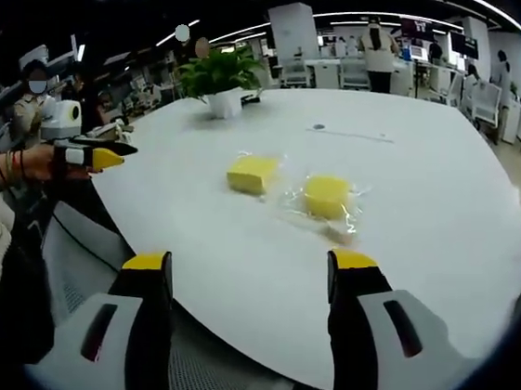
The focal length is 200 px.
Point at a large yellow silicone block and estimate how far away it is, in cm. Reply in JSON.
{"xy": [251, 173], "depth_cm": 39.3}
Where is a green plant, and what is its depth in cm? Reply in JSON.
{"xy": [220, 72], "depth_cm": 74.0}
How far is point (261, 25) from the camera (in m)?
4.551
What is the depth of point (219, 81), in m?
0.770
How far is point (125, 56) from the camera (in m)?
4.286
